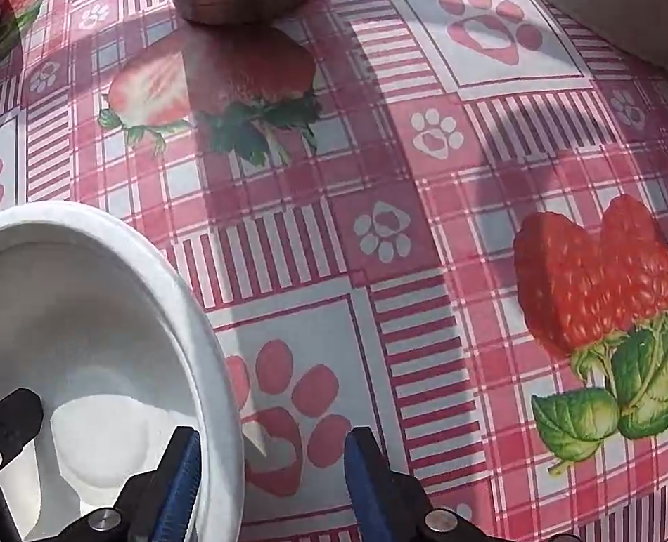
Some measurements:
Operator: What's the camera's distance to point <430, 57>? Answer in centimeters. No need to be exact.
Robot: 16
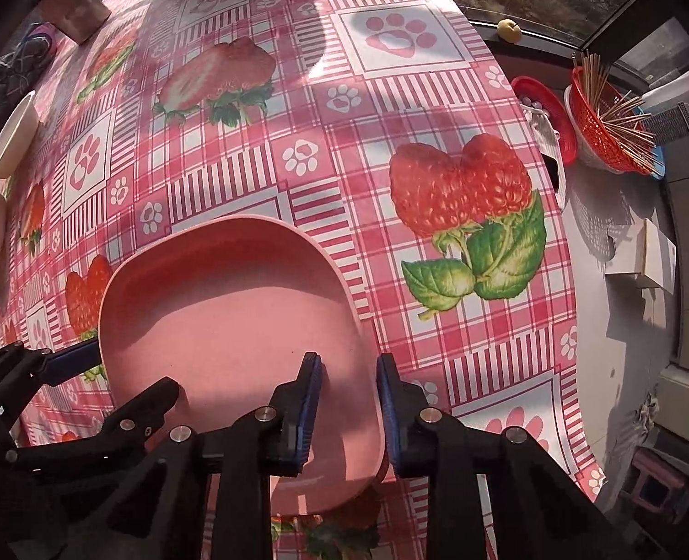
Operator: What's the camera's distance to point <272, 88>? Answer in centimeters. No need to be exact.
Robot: 16
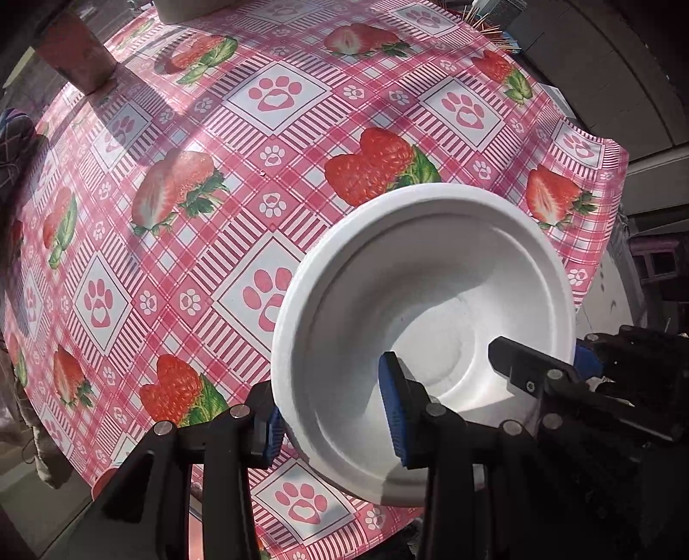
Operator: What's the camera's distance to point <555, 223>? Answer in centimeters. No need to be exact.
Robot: 22
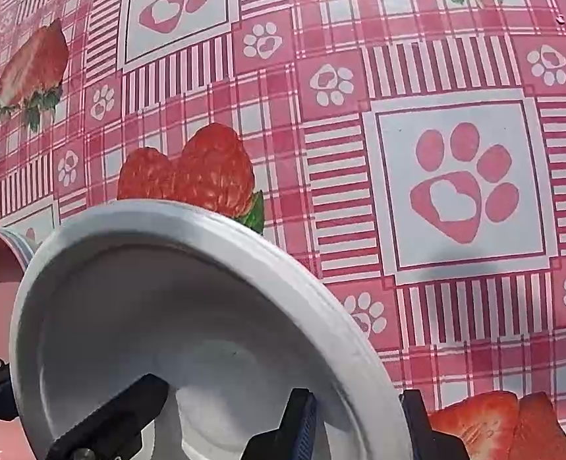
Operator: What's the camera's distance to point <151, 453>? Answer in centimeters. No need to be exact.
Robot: 13
